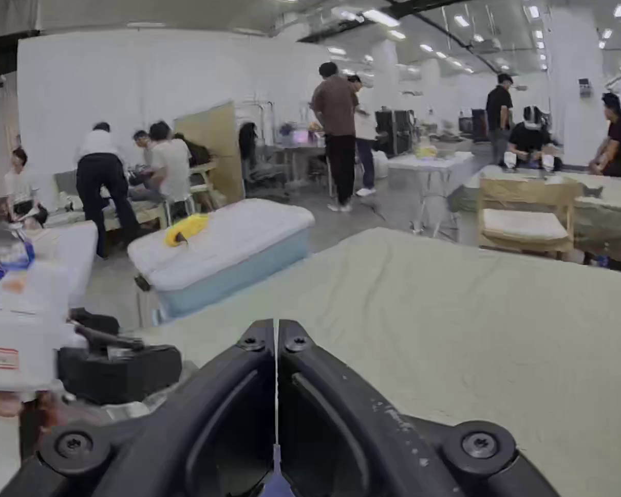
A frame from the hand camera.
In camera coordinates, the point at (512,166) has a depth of 2.274 metres.
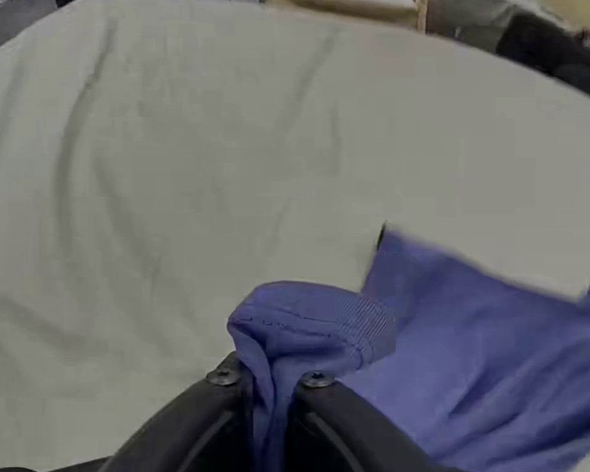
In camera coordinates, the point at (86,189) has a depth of 0.298 metres.
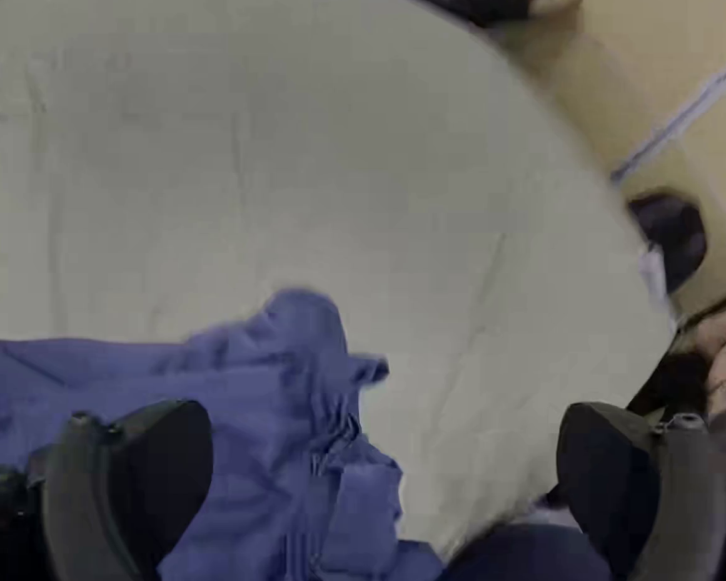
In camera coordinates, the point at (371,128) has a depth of 0.442 metres.
